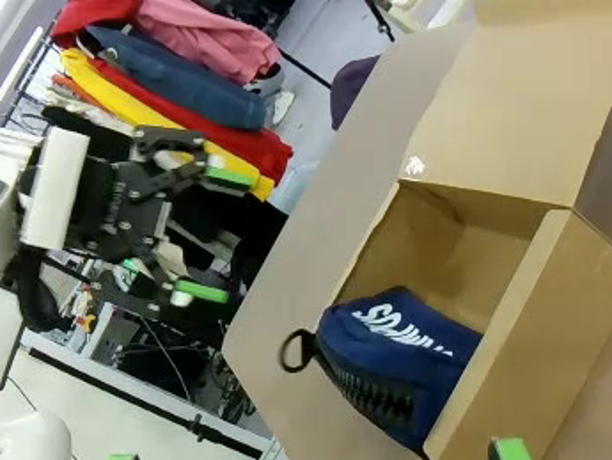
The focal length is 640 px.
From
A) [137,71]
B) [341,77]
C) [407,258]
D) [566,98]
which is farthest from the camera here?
[137,71]

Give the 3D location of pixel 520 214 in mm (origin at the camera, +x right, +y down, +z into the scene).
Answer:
(163, -14, 471)

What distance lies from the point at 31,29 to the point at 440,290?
5.932 metres

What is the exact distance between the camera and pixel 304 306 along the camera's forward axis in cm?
83.4

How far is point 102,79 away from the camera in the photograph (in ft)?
5.976

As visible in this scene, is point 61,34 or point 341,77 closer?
point 341,77

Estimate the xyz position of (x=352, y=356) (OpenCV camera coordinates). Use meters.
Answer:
(0.033, 0.089, 0.449)

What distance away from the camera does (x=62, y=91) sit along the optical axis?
1853mm

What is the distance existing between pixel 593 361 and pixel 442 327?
0.113 m

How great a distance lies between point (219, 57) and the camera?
6.630 ft

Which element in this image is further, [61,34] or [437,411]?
[61,34]

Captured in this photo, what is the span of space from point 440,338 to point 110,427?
3.044 feet

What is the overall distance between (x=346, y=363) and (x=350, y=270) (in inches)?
5.73

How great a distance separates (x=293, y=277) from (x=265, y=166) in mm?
1153

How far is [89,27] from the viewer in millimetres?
1823

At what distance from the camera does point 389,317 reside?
501 mm

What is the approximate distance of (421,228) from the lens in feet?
1.967

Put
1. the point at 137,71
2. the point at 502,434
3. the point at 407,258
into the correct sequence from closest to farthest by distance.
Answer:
the point at 502,434 < the point at 407,258 < the point at 137,71

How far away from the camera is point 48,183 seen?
38.2 cm

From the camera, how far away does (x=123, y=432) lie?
1.183m

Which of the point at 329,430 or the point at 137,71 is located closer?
the point at 329,430

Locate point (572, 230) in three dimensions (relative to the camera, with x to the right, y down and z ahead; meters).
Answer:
(0.164, -0.002, 0.374)

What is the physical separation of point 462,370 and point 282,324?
48.3 centimetres
